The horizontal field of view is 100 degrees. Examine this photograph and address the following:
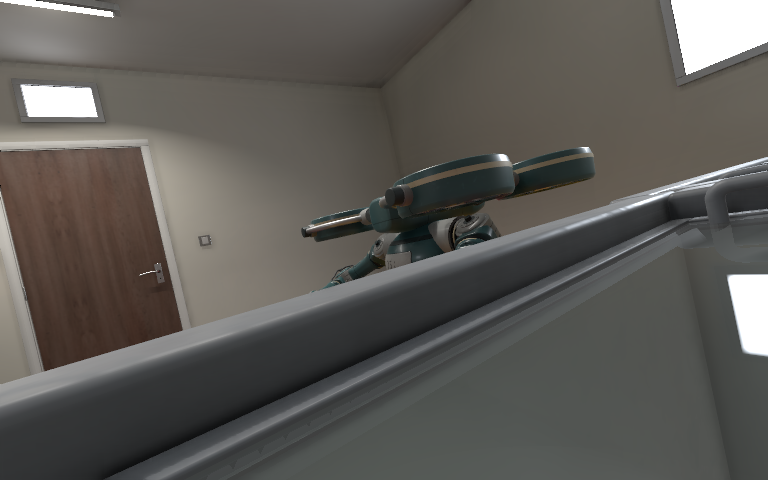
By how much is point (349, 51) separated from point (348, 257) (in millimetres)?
1929

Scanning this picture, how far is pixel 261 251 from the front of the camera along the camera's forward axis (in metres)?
2.887

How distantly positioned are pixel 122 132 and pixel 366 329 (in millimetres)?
3147

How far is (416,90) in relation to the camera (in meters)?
3.287

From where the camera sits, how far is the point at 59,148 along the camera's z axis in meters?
2.248

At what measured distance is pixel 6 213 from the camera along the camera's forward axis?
2093 mm

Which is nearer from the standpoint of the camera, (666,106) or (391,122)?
(666,106)

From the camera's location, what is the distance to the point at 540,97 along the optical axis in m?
2.275

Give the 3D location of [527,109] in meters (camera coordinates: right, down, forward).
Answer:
(1.056, -0.961, 2.369)

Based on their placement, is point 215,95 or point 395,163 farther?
point 395,163

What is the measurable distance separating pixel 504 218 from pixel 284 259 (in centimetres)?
199.1

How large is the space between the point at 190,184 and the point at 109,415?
2.998 m

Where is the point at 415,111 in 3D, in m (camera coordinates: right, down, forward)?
(0.329, -1.341, 3.359)

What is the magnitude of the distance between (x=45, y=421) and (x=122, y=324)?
2920mm

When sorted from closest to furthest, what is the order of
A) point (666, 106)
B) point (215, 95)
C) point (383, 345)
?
point (383, 345), point (666, 106), point (215, 95)

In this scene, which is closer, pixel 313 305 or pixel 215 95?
pixel 313 305

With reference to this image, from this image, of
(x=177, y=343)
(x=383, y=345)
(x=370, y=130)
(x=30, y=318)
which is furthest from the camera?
(x=370, y=130)

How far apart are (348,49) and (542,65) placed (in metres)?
1.628

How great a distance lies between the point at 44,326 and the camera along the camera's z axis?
6.974 feet

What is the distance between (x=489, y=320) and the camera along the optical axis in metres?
0.173

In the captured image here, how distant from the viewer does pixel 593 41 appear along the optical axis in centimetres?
195.1

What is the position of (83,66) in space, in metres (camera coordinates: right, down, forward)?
(-2.201, -1.271, 2.358)

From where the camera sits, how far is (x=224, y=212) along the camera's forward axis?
2761mm
